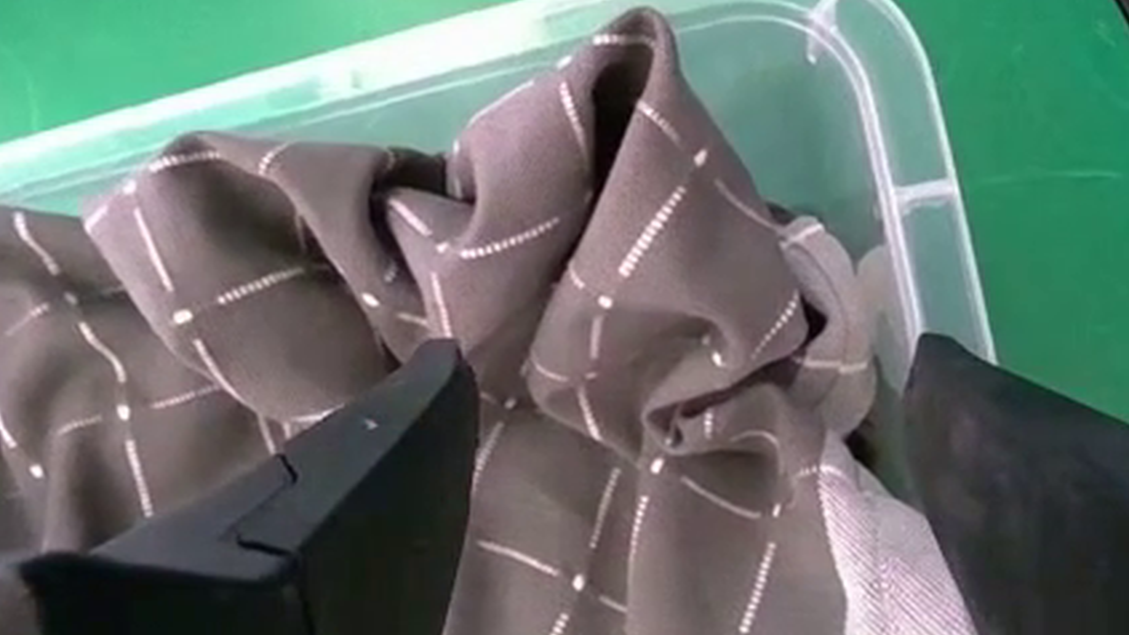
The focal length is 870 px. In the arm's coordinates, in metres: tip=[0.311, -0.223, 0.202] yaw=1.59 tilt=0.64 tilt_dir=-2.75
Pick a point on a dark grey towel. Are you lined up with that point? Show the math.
Dark grey towel: pixel (628, 254)
Where the gripper would land if lowered vertically: (751, 411)
Error right in the picture ≈ -0.017 m
Error up in the picture ≈ 0.026 m
Picture right, in the arm's axes = (cos(yaw), sin(yaw)) = (cos(1.59), sin(1.59)) = (-0.019, 1.000)
Picture up, in the arm's axes = (-sin(yaw), cos(yaw)) = (-1.000, -0.019)
Move = error right × picture right + error up × picture up = -0.017 × (-0.019, 1.000) + 0.026 × (-1.000, -0.019) = (-0.026, -0.017) m
New position = tip + move = (0.311, -0.223) + (-0.026, -0.017) = (0.285, -0.240) m
Distance to move = √((-0.026)² + (-0.017)²) = 0.031 m
Lined up (within 0.02 m)? 0.031 ≥ 0.02, so no
